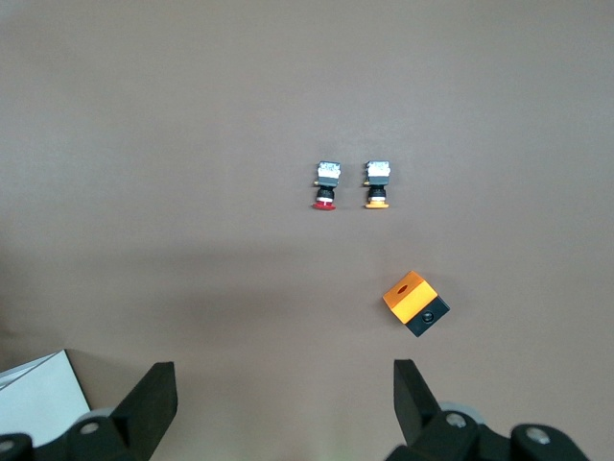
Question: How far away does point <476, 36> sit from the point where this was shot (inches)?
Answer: 23.9in.

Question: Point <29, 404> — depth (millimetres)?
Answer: 569mm.

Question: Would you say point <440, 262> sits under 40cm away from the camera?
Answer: No.

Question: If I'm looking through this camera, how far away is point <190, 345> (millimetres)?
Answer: 674mm.

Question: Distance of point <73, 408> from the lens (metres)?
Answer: 0.646m.

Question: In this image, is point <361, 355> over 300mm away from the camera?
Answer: Yes.

